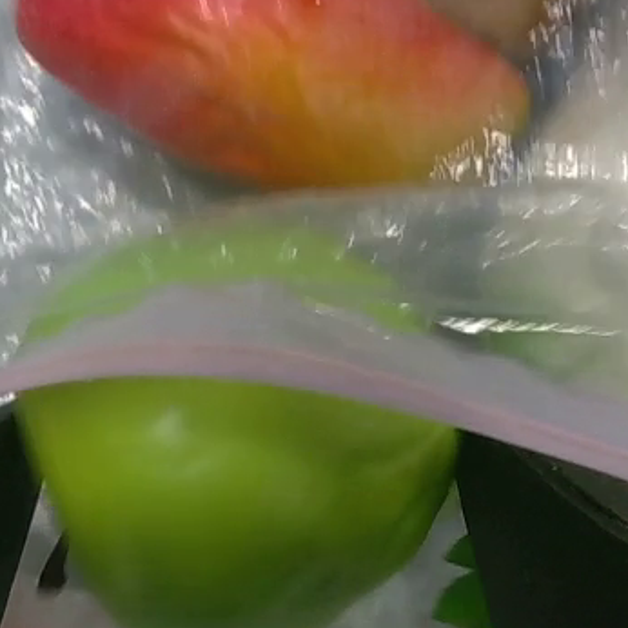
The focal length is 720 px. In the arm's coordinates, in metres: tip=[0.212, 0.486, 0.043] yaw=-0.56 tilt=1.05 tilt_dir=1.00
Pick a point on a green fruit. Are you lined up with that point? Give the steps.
Green fruit: at (231, 512)
Spot straight below the gripper: (246, 416)
Gap right in the picture: about -0.002 m
Gap up in the picture: about -0.016 m
Picture right, in the arm's axes = (cos(yaw), sin(yaw)) = (cos(-0.56), sin(-0.56)) = (0.847, -0.531)
Picture up, in the arm's axes = (-sin(yaw), cos(yaw)) = (0.531, 0.847)
Move = gap right * picture right + gap up * picture up = -0.002 * (0.847, -0.531) + (-0.016) * (0.531, 0.847) = (-0.010, -0.012) m
Target = tip + move = (0.212, 0.486) + (-0.010, -0.012) = (0.202, 0.474) m
Length of the move = sqrt((-0.010)^2 + (-0.012)^2) = 0.016 m
Lined up (within 0.02 m)? 0.016 < 0.02, so yes
